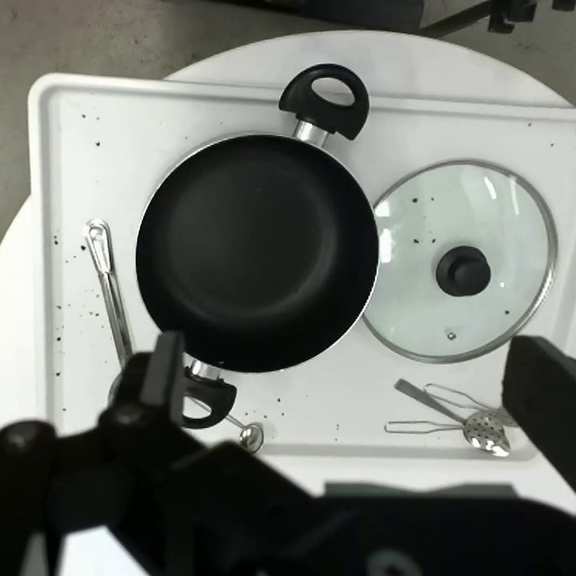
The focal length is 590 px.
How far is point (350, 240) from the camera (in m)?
0.68
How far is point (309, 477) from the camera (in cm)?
78.1
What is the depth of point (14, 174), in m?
1.41
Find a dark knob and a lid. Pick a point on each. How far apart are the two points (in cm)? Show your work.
Dark knob: at (463, 269), depth ≈ 67.8 cm
Lid: at (463, 214), depth ≈ 69.0 cm
Gap across the image ≈ 6.5 cm
Depth gap = 69.0 − 67.8 = 1.2 cm
Straight-line distance = √(gap across the image² + depth gap²) = √(6.5² + 1.2²) = 6.6 cm
